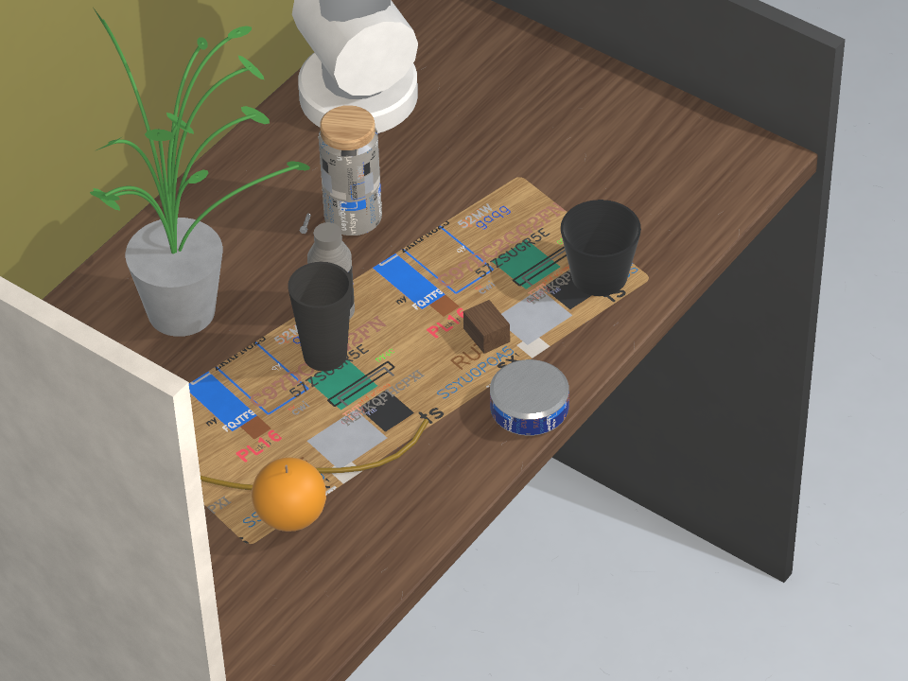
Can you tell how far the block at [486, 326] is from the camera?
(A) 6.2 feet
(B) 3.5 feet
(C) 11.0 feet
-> C
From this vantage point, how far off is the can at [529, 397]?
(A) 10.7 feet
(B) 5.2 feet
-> A
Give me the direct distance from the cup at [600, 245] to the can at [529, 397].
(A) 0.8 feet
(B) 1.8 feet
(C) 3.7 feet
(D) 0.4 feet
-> A
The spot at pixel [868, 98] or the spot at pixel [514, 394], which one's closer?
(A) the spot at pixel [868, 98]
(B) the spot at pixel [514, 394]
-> B
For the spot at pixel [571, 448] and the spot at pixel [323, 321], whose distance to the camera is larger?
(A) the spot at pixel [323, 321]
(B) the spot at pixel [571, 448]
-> B
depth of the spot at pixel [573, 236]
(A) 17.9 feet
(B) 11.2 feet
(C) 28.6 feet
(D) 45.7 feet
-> B
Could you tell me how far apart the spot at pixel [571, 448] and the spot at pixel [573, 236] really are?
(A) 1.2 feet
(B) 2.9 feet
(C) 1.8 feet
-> B
